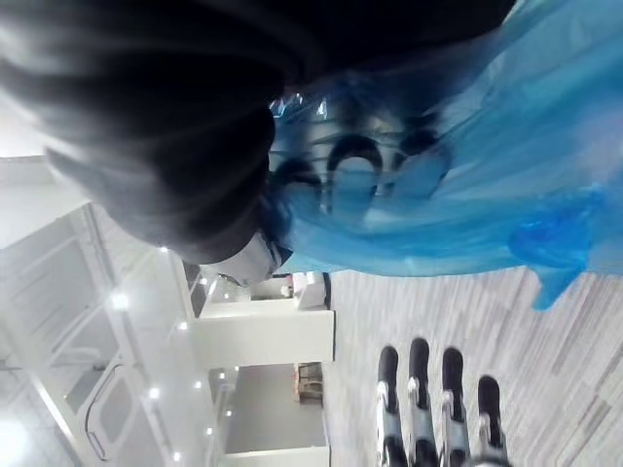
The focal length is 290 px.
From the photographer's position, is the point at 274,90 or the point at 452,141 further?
the point at 452,141

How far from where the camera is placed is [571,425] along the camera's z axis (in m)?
0.814

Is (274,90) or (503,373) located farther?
(503,373)

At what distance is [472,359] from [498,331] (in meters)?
0.234

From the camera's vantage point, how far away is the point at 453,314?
1391 mm

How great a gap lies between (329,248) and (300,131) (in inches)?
2.03

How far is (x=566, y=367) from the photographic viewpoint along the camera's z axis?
82.8cm

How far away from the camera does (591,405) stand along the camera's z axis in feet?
2.480

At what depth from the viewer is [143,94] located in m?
0.048

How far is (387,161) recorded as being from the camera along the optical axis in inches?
4.28

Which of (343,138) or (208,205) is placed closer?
(208,205)

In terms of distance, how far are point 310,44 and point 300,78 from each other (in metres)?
0.010

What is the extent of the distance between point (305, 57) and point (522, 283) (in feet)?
3.846

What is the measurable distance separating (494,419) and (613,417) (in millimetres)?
863

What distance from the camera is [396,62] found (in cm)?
7.6

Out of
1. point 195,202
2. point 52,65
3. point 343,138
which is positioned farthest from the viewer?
point 343,138

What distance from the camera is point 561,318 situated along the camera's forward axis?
841 mm

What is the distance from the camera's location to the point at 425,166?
0.126m

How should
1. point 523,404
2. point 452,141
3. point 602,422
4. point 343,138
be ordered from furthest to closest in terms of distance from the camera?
1. point 523,404
2. point 602,422
3. point 452,141
4. point 343,138

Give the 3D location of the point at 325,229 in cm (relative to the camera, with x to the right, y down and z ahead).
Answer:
(0.8, -0.6, 11.9)

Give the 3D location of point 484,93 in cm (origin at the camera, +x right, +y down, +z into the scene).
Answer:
(6.9, -5.8, 11.4)

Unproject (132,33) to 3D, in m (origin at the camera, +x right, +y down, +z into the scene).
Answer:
(-0.026, -0.032, 0.044)

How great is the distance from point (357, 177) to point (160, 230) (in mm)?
64
